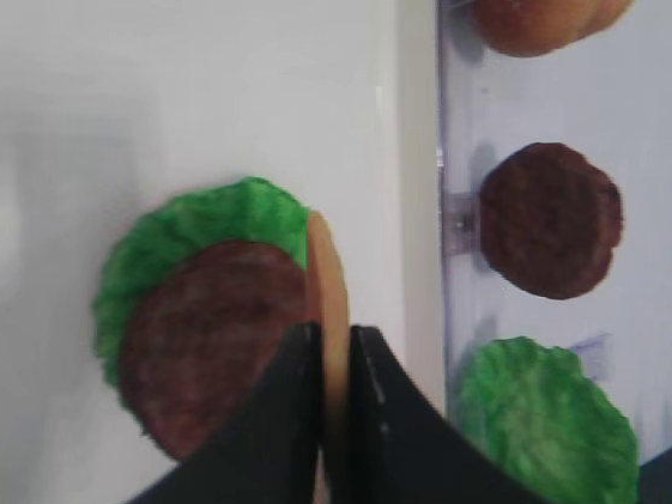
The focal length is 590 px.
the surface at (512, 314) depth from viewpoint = 40.1 cm
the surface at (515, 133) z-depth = 38.6 cm
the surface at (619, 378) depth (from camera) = 47.5 cm
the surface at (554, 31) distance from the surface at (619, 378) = 29.1 cm
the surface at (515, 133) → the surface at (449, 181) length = 6.8 cm
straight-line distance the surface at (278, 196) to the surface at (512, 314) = 20.9 cm
